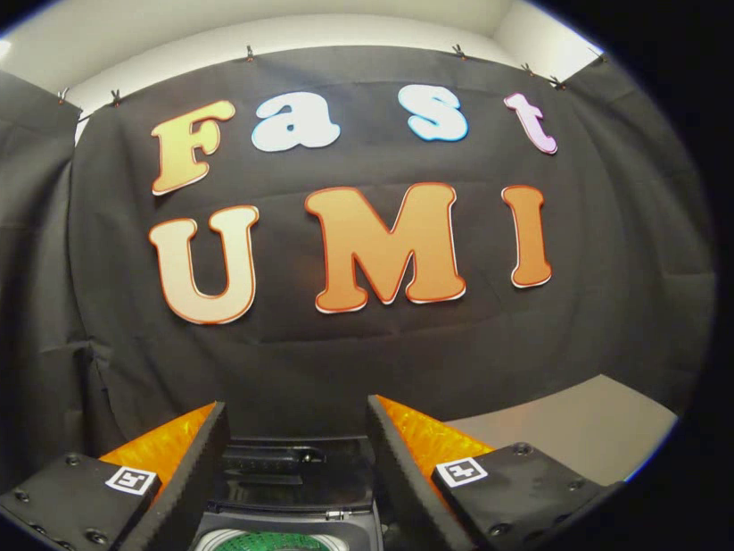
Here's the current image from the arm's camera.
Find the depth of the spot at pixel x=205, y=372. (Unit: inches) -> 26 inches
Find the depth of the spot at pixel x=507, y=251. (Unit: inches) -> 30 inches
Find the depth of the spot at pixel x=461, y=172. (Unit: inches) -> 30 inches
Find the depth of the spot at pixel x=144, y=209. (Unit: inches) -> 27 inches
